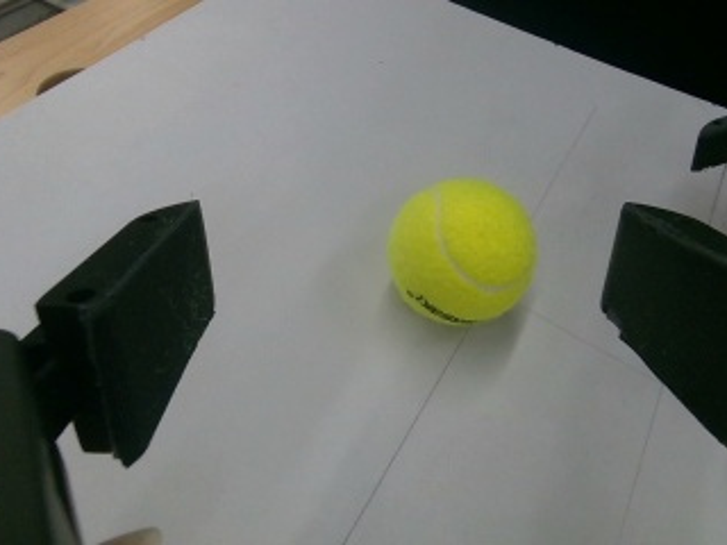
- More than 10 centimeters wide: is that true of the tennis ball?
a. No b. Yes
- a
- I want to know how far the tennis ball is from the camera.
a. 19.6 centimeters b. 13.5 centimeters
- a
